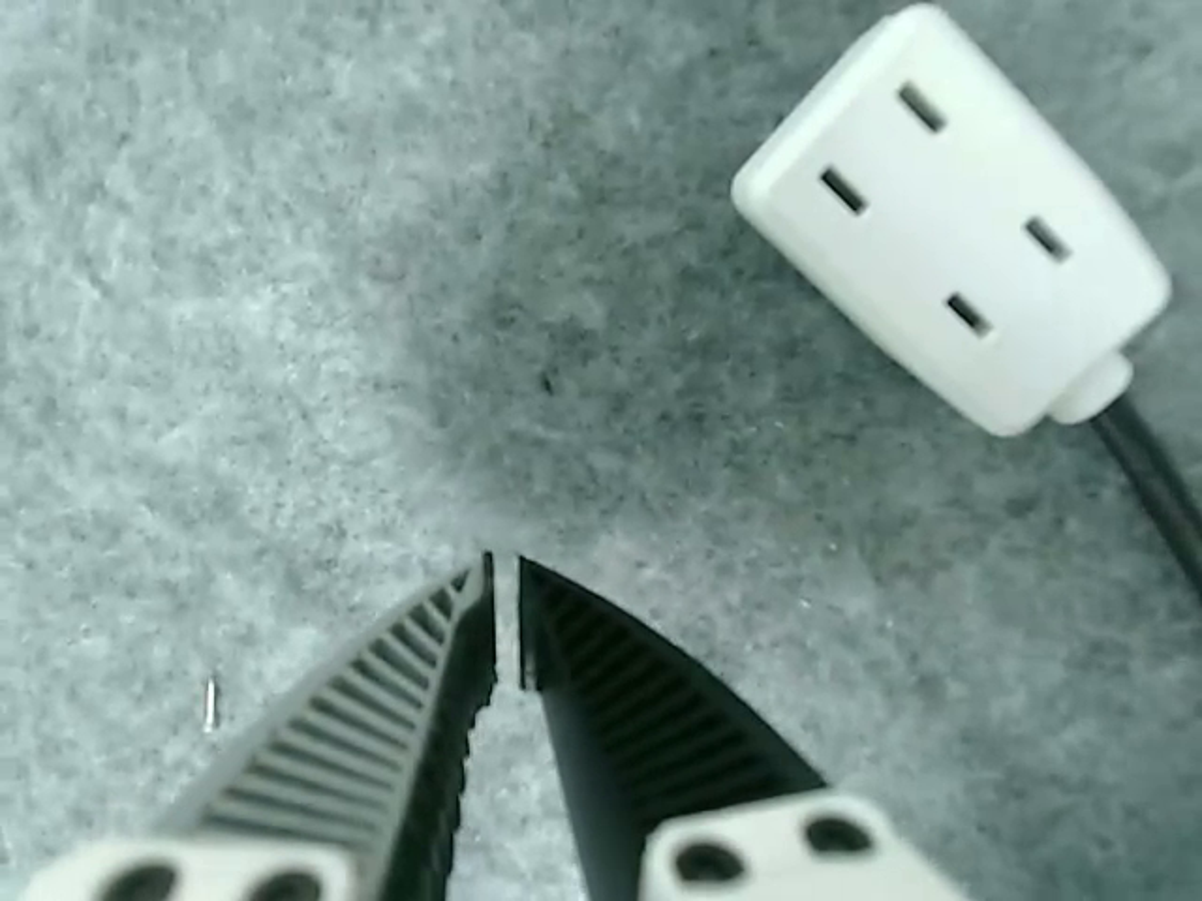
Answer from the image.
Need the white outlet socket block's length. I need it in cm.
Looks like 5.6 cm.
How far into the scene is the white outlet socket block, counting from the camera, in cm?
About 10.0 cm.
